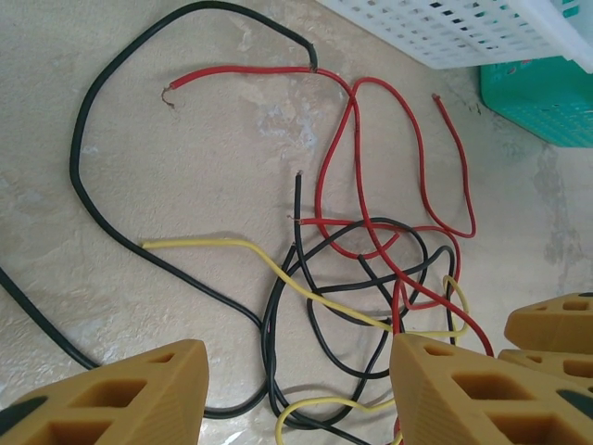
1. camera to point (512, 34) longer than camera to point (581, 263)?
(A) No (B) Yes
A
2. Could you estimate how far point (148, 122) is from the camera?
(A) 8 centimetres (B) 16 centimetres
B
3. In this picture, how far from the camera is point (271, 406)?
(A) 19 centimetres (B) 57 centimetres (C) 39 centimetres (D) 27 centimetres
A
4. By what amount is point (335, 261) deeper than point (86, 32)?
(A) 13 centimetres (B) 7 centimetres
B
5. How far does point (84, 242) lie from the point of view of this shot?
(A) 3 centimetres (B) 14 centimetres (C) 7 centimetres
B
6. Distance from point (512, 34) to point (86, 32)?
(A) 100 centimetres (B) 22 centimetres (C) 47 centimetres
B
7. Tell me how far it is between point (271, 406) and point (84, 242).
(A) 12 centimetres (B) 3 centimetres (C) 6 centimetres
A
